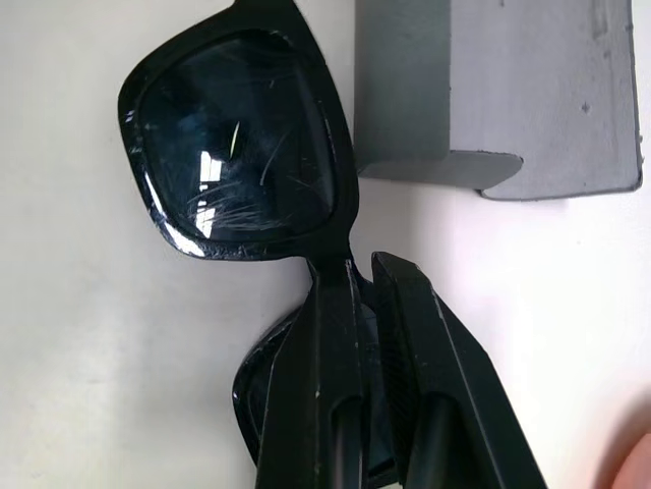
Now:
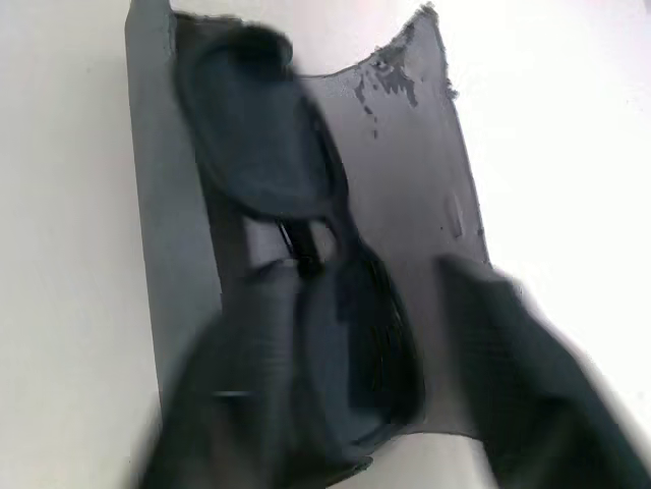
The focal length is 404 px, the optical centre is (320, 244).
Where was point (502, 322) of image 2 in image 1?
on the gripper
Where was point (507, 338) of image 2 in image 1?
on the gripper
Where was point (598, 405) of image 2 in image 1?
on the gripper
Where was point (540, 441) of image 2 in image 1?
on the gripper
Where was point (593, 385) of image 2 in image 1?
on the gripper
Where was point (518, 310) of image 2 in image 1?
on the gripper
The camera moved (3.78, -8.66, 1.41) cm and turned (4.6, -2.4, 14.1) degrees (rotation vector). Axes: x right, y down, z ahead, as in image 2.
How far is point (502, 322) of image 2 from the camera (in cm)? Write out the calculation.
In image 1: it moves with the camera, so can't triangulate
Estimated depth ≈ 6.8 cm
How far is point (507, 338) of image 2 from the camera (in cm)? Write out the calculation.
In image 1: it moves with the camera, so can't triangulate
Estimated depth ≈ 6.6 cm
